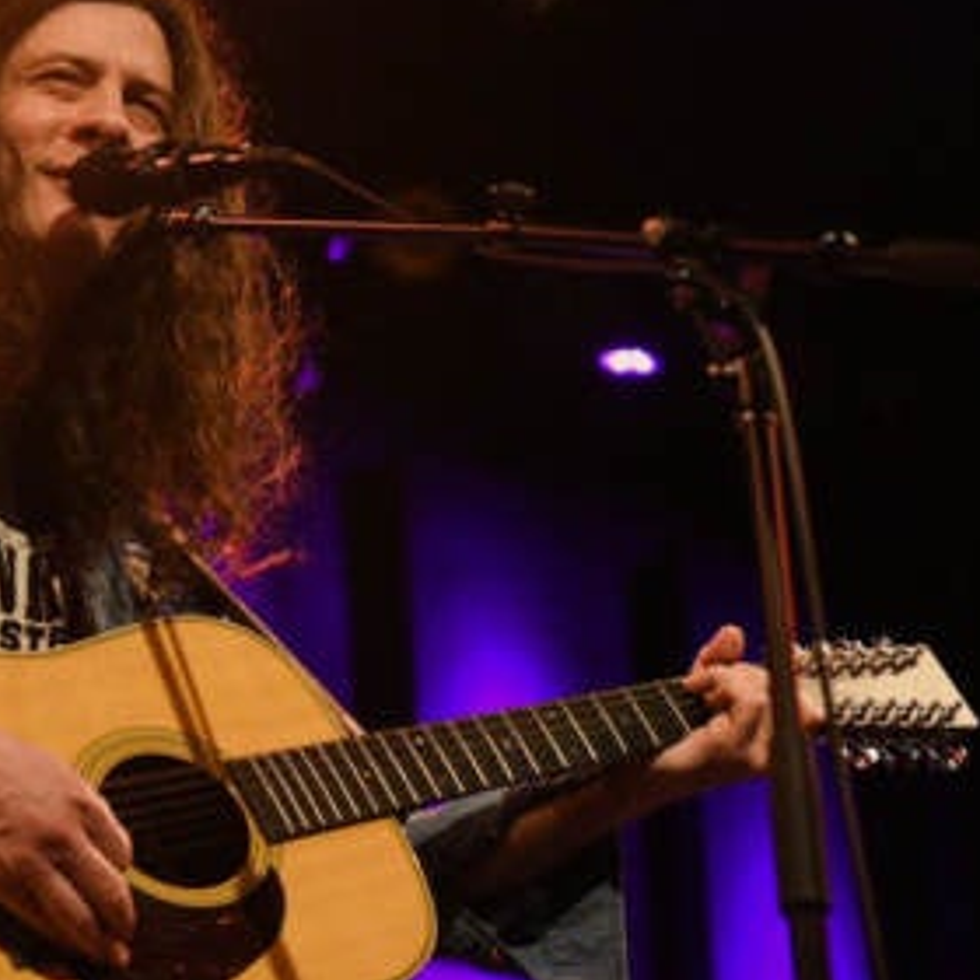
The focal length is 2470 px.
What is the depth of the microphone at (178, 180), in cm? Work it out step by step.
Opposite edges: (64, 177), (293, 165)
True span parallel to the image plane ≈ 26.2 cm
Span in pixels = sqrt((293 - 64)^2 + (177 - 165)^2) = 229 px
Distance = focal length * true span / span in pixels = 2470 * 26.2 / 229 = 282.6 cm
